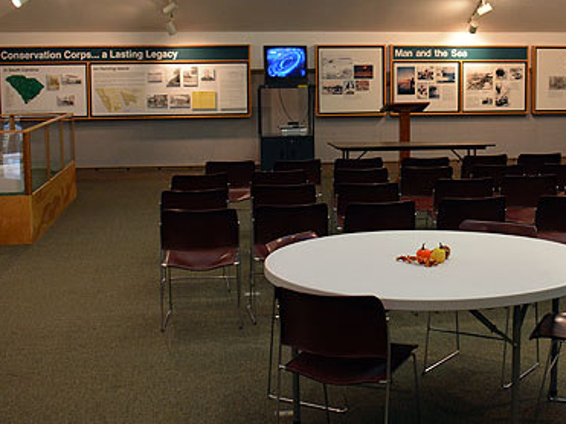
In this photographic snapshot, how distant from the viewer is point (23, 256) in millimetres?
8486

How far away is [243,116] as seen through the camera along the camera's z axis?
14.4 meters

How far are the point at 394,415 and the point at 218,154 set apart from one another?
1045cm

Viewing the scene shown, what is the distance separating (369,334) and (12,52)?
1176 centimetres

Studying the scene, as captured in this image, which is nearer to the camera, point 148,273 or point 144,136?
point 148,273

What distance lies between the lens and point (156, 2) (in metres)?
13.3

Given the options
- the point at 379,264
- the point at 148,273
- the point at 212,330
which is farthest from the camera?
the point at 148,273

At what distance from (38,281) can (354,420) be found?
396 cm

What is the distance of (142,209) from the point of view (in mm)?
11055

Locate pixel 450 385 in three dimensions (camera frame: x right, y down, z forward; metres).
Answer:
(0.92, 0.95, 4.79)

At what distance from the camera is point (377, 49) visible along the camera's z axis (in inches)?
572

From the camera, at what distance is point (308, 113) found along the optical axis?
13.8 m

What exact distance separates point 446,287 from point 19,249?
6062 mm

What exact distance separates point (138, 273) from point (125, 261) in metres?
0.54

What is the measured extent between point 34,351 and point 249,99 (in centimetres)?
909

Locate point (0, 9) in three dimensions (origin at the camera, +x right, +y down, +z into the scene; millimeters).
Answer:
(-3917, -2831, 12662)

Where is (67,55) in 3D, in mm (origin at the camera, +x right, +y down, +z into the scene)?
(-3342, -2454, 14103)

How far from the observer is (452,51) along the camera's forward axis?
576 inches

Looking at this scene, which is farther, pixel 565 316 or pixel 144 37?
pixel 144 37

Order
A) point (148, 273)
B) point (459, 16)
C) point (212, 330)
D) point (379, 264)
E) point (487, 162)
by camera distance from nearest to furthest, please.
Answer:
point (379, 264), point (212, 330), point (148, 273), point (487, 162), point (459, 16)

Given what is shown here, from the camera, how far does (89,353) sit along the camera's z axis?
5.61 metres

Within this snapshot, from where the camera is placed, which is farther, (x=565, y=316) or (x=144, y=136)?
(x=144, y=136)

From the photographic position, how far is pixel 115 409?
4.67 m
